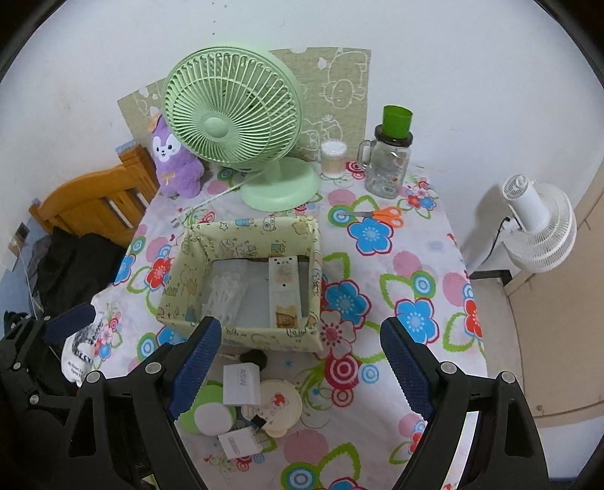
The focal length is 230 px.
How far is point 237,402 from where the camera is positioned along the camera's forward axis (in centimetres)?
23.4

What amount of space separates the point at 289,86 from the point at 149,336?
42.9cm

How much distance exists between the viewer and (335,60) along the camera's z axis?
0.326 meters

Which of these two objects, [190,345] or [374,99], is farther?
[374,99]

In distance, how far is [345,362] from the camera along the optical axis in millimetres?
286

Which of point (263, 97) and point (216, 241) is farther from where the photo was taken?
point (216, 241)

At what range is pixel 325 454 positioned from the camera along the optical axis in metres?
0.217

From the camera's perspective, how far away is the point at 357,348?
0.294 metres

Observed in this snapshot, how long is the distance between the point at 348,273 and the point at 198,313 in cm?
23.8

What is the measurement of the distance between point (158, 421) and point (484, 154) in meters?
0.758

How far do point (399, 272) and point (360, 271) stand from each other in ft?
0.215

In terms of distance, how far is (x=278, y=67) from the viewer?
19.7cm

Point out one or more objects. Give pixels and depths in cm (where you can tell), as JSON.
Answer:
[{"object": "black knob", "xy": [255, 356], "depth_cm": 29.5}, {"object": "small white box", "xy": [237, 444], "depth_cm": 21.2}, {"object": "white fan", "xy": [535, 225]}, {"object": "pale yellow patterned box", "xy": [241, 335], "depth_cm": 22.5}, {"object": "white charger block", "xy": [241, 382], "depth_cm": 25.1}, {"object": "cream round case", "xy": [279, 406], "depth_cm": 25.2}]

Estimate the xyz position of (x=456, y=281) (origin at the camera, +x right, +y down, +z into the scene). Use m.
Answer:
(0.268, 0.041, 0.331)

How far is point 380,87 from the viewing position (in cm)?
36.5

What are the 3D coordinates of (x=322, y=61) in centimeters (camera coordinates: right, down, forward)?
(4.4, -38.1, 32.8)

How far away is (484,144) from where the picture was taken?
0.421 meters

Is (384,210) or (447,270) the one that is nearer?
(447,270)
